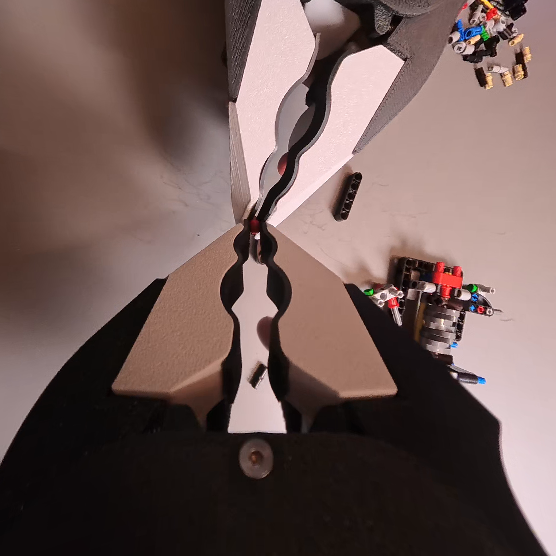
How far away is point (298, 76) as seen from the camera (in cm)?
11.4

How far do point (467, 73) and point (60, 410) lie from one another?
1.157 ft

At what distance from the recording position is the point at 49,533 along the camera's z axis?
0.140 ft

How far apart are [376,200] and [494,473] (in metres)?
0.20

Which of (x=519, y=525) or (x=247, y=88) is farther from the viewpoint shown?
(x=247, y=88)

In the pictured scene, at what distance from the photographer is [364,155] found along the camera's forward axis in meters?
0.23

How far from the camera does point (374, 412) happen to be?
6.4 centimetres

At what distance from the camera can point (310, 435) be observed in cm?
5.7

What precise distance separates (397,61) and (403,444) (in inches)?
5.40

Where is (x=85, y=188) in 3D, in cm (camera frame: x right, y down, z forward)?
(-12.1, -5.6, 17.1)

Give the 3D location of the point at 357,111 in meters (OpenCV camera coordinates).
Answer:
(0.035, -0.074, 0.126)

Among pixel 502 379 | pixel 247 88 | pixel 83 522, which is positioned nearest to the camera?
pixel 83 522

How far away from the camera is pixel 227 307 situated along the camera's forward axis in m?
0.09

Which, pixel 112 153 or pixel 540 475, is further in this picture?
pixel 540 475

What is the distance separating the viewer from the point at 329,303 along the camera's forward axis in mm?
89

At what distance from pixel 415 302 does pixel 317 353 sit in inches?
7.88

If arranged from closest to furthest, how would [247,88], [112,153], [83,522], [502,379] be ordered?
[83,522], [247,88], [112,153], [502,379]

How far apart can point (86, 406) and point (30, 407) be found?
16.1 cm

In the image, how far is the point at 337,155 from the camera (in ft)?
0.44

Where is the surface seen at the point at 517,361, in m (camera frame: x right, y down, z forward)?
(0.210, 0.071, 0.284)

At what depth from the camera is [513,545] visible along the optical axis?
50 millimetres

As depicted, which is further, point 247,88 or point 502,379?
point 502,379

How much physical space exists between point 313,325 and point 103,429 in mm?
52
